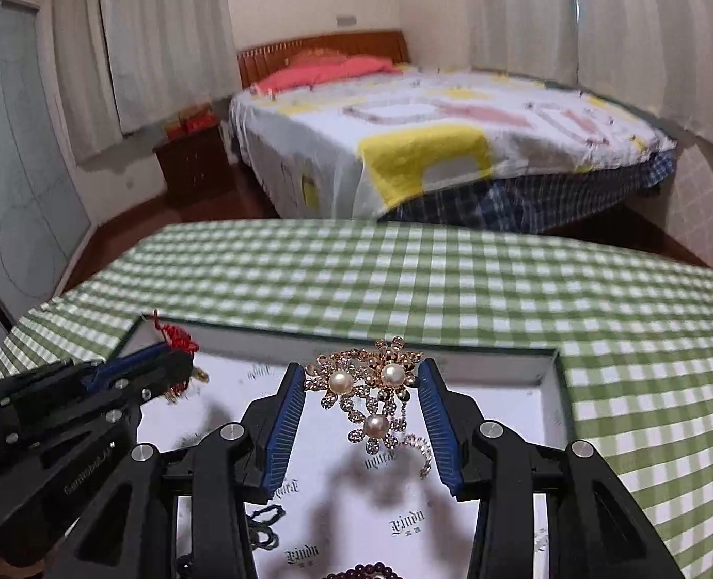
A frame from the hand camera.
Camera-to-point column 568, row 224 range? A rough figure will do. 66 cm, roughly.
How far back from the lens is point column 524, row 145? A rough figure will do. Roughly 46 cm.
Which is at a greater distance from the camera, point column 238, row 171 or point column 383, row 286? The farther one is point column 238, row 171.
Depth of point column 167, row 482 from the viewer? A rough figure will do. 6 cm.
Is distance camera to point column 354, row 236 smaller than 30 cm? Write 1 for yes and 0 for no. 0
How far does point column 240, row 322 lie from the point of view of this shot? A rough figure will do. 28 cm.
